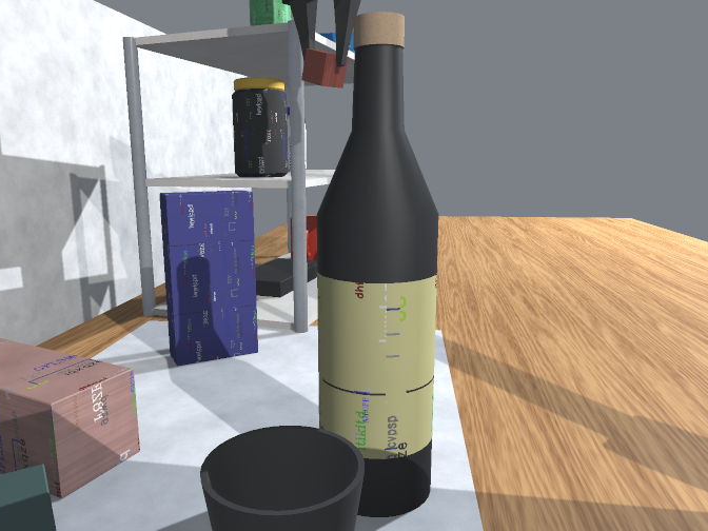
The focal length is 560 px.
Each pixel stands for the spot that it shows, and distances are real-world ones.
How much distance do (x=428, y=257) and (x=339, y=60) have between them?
0.31 metres

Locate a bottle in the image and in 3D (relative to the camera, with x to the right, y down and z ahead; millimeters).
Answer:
(379, 284), at (15, 11, 321)

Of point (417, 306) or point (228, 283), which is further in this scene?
point (228, 283)

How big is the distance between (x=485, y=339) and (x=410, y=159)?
41.1 cm

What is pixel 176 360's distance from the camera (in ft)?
1.95

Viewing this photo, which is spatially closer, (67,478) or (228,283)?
(67,478)

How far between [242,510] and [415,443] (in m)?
0.15

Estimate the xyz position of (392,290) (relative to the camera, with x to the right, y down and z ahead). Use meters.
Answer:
(0.022, 0.014, 0.322)

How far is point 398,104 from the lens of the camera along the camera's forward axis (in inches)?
12.94

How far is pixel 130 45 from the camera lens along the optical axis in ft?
2.34

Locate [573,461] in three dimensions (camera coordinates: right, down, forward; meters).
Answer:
(0.161, 0.144, 0.418)

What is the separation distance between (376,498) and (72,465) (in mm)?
204

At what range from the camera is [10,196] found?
884 millimetres

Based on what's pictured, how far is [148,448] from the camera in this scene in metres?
0.43

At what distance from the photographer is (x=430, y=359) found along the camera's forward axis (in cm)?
35.0

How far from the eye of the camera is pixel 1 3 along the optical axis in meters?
0.86

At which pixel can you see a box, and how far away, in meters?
(13,406), 0.367 meters

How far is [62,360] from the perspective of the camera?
42.3 centimetres

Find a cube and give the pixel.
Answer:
[323, 69]

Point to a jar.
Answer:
(260,128)

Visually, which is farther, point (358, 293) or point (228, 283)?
point (228, 283)
